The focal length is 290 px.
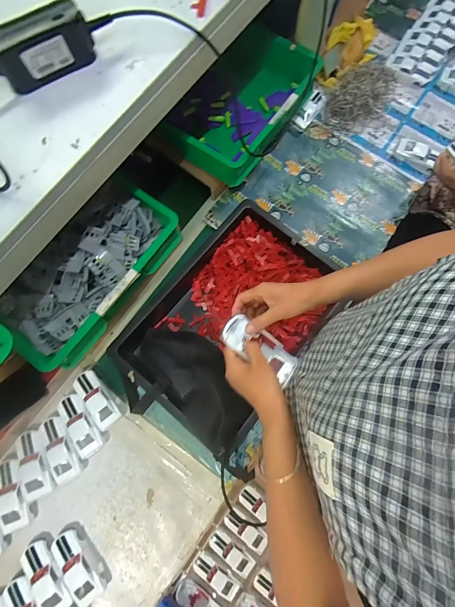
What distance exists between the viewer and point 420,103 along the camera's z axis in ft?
2.722

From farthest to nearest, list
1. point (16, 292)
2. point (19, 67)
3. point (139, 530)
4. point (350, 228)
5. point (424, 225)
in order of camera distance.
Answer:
point (424, 225), point (350, 228), point (139, 530), point (16, 292), point (19, 67)

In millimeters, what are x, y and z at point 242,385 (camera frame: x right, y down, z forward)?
(21, 118, 414)

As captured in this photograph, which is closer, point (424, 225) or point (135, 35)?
point (135, 35)

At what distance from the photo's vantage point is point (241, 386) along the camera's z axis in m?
0.414

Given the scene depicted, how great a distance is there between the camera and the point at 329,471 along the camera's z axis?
211mm

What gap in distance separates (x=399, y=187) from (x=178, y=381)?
29.31 inches

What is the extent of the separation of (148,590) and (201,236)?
75.5 cm

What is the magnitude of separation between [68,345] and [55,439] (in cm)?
23.0

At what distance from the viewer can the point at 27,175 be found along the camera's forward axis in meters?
0.355

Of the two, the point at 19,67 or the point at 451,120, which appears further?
the point at 451,120

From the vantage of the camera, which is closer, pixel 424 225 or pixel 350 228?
pixel 350 228

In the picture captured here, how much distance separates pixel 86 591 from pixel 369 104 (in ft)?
4.283

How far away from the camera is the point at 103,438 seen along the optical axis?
611 millimetres

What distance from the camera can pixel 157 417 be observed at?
638mm

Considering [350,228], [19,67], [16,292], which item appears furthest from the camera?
[350,228]

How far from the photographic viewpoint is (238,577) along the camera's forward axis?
769 mm

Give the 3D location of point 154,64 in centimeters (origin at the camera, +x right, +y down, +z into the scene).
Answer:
(-9.9, -32.3, 38.9)

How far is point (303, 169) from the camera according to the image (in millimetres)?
777

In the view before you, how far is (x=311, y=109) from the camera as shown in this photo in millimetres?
794

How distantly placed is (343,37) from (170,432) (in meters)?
1.114

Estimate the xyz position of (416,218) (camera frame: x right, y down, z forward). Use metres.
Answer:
(0.601, -0.270, 0.917)

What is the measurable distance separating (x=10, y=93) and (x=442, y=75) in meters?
1.079
